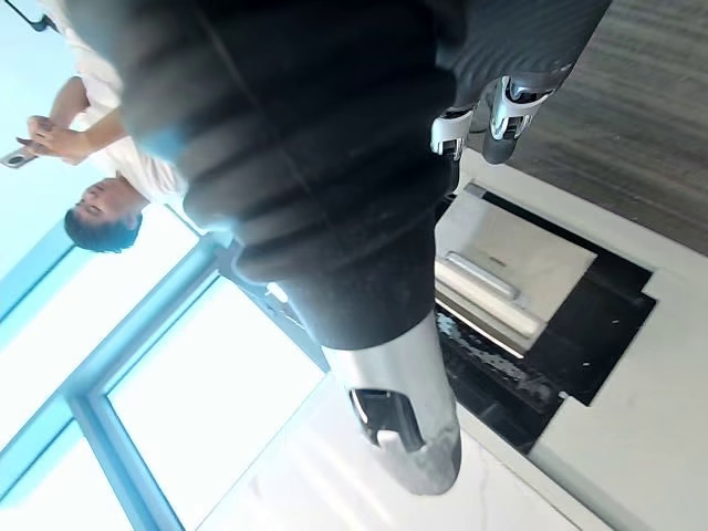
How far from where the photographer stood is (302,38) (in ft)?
0.247

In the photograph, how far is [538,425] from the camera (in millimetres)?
891

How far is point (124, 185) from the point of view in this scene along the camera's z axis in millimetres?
1219

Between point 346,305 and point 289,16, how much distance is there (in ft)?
0.252

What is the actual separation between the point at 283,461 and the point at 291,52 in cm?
157.7

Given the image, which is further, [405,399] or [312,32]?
[405,399]

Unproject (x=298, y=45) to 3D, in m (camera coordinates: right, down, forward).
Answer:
(-0.011, -0.053, 0.076)

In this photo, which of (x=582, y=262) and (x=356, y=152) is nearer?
(x=356, y=152)

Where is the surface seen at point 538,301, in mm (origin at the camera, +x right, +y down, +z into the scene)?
(491, 57, 855)

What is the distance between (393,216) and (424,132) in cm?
2.6

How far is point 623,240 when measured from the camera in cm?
95.1

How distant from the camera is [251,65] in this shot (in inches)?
3.04

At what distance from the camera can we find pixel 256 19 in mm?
66

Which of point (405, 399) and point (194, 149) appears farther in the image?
point (405, 399)

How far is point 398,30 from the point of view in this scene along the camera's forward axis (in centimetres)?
8.0

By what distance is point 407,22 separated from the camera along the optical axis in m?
0.078

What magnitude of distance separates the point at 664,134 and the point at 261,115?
41.68 inches
